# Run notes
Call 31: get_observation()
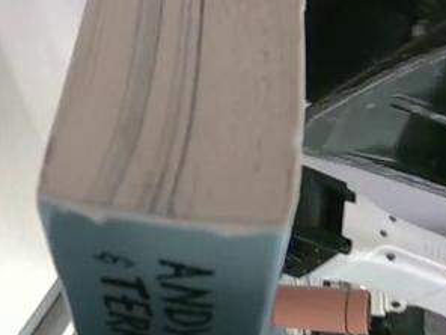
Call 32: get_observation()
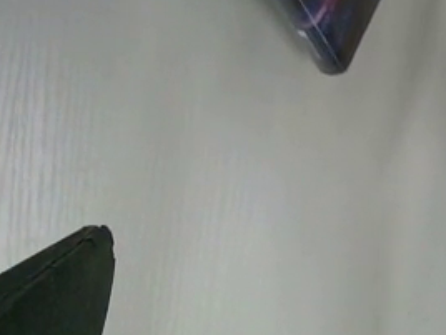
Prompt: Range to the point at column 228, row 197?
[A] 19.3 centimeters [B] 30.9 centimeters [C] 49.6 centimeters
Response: B

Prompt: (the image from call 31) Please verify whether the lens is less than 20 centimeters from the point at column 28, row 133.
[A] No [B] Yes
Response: A

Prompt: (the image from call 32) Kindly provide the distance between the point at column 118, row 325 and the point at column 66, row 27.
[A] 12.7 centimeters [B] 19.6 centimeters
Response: A

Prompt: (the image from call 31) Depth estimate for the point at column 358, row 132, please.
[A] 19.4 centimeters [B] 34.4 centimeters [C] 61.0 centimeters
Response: A

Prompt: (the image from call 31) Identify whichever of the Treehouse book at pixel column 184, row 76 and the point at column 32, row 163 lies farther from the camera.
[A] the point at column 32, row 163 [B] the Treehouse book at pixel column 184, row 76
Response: A

